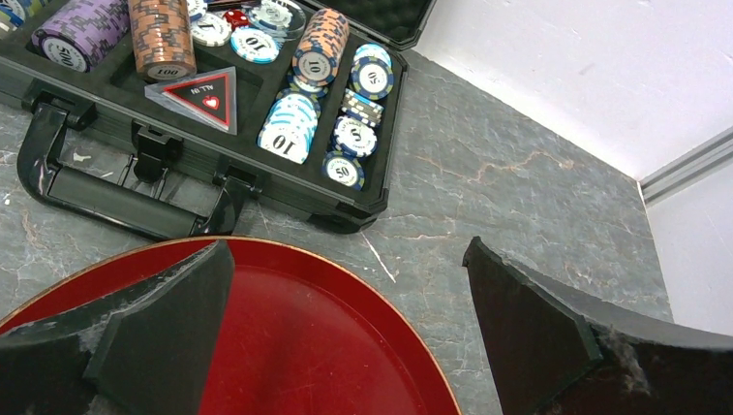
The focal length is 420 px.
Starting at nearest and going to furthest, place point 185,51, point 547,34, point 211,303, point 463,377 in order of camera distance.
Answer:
point 211,303 → point 185,51 → point 463,377 → point 547,34

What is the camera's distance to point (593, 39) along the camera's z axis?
0.515 m

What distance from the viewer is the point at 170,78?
29.9cm

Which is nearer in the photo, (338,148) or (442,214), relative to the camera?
(338,148)

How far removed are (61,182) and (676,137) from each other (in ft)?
2.322

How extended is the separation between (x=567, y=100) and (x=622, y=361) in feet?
1.934

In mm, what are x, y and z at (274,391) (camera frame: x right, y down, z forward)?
(-59, 116, 264)

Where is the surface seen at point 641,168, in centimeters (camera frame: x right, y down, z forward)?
(40.7, -5.8, 62.8)

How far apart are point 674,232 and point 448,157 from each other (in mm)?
372

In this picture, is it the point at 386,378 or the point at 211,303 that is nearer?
the point at 211,303

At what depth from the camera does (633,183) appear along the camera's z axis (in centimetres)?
61.5

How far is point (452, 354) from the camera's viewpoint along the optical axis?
13.30 inches

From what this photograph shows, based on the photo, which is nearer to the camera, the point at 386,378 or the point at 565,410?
the point at 565,410

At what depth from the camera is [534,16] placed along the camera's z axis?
51.0 centimetres

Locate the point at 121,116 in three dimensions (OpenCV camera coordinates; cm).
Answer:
(-16.0, -5.9, 26.6)

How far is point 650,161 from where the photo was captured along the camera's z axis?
620mm

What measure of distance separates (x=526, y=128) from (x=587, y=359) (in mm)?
538

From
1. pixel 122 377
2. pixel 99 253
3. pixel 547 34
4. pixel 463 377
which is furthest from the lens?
pixel 547 34

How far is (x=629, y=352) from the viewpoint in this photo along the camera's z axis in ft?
0.211

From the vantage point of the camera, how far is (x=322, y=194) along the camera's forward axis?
0.301 m

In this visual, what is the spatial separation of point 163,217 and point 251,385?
0.122 m

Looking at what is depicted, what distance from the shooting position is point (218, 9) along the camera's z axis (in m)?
0.348

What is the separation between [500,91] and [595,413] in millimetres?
558
